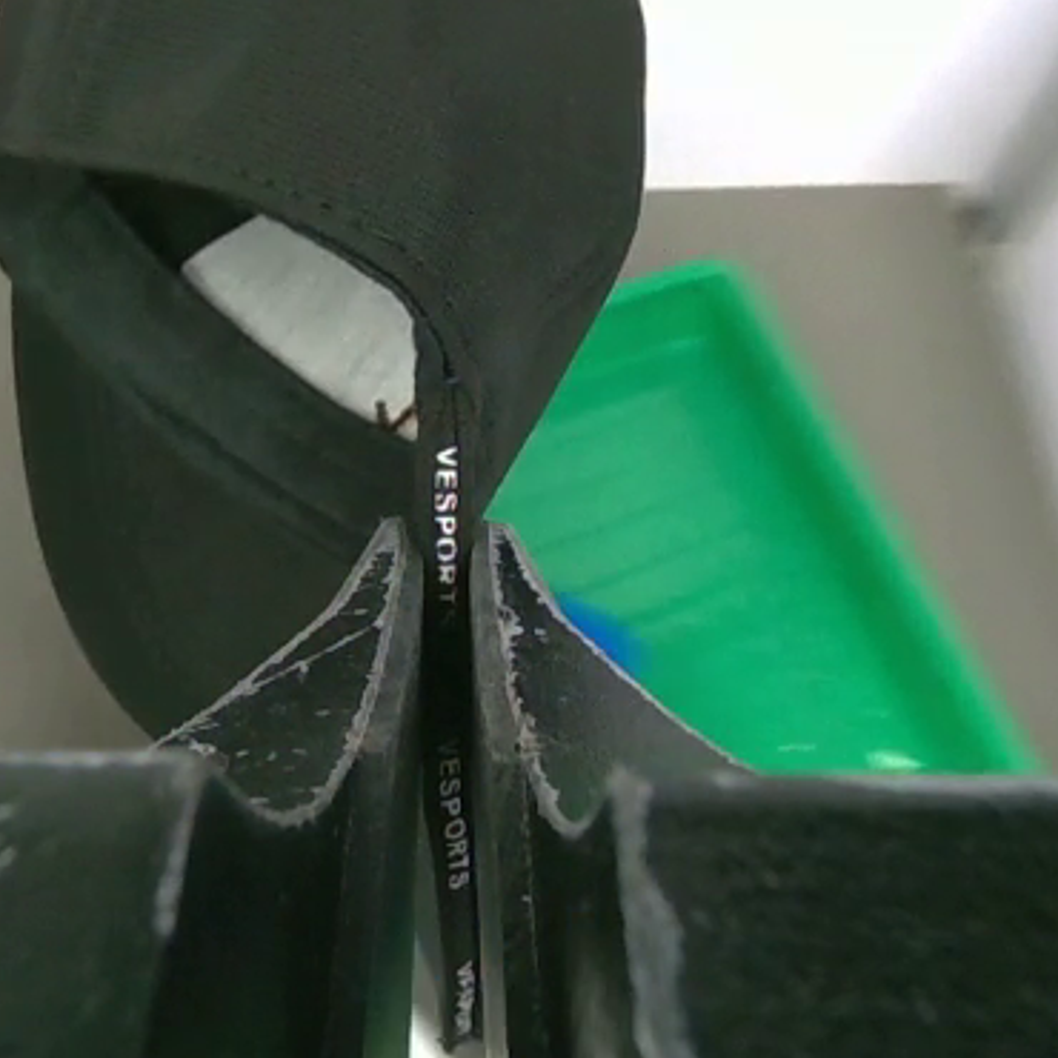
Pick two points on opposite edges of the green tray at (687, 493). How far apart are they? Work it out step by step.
Physical size: about 13.3 cm
Edge pixels: (637, 640), (870, 500)
Apparent size = sqrt((870 - 637)^2 + (640 - 500)^2) = 272 px
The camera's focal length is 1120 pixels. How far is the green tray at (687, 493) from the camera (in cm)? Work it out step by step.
Depth = focal length * physical size / apparent size = 1120 * 13.3 / 272 = 54.8 cm
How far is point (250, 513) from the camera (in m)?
0.207
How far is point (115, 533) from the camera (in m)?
0.235
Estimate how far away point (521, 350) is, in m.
0.142
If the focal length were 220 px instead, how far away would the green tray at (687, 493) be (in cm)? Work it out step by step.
Depth = focal length * physical size / apparent size = 220 * 13.3 / 272 = 10.8 cm
